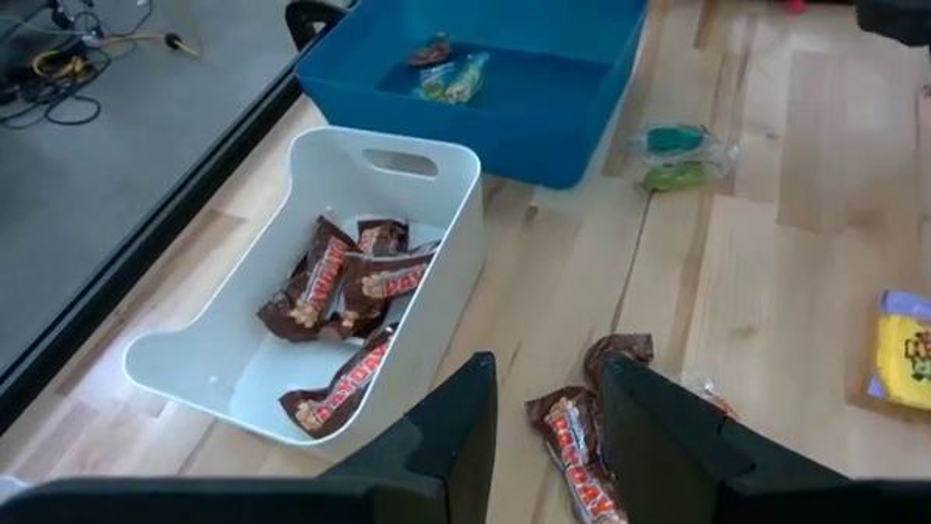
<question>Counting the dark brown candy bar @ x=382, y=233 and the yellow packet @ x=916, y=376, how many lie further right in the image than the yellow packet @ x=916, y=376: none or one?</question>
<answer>none</answer>
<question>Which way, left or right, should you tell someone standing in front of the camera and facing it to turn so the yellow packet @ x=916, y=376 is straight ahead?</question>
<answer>left</answer>
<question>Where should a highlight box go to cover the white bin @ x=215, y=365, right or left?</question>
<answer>left</answer>
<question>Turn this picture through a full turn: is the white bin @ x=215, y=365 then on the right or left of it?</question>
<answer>left</answer>
